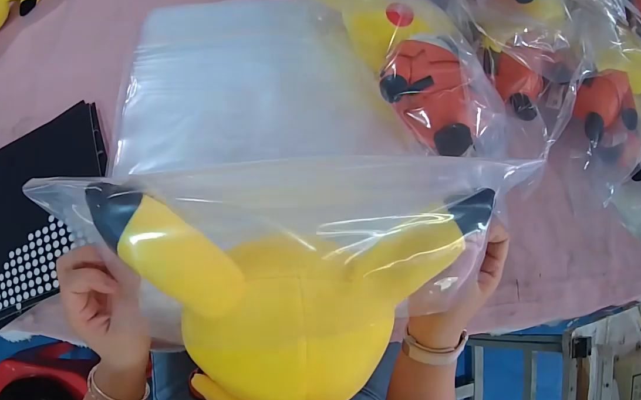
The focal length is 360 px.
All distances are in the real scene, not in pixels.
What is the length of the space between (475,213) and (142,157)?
402mm

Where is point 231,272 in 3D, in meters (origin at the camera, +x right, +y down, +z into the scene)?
(-0.055, 0.045, 0.218)

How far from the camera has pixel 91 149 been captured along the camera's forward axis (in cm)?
41.7

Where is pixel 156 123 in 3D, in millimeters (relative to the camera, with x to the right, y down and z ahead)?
(-224, -111, 457)

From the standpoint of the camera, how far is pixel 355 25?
18.68 inches

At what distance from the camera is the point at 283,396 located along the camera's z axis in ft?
0.698

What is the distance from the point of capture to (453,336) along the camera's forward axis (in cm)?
28.8

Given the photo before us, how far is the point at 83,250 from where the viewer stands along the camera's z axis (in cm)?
22.5

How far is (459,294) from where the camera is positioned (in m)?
0.271

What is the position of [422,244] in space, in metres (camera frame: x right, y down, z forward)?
(0.060, 0.025, 0.205)

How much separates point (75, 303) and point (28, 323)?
0.269 metres

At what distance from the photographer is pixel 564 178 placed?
0.536 metres

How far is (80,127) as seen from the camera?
0.429 metres

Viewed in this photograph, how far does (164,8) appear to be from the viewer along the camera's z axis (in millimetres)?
528
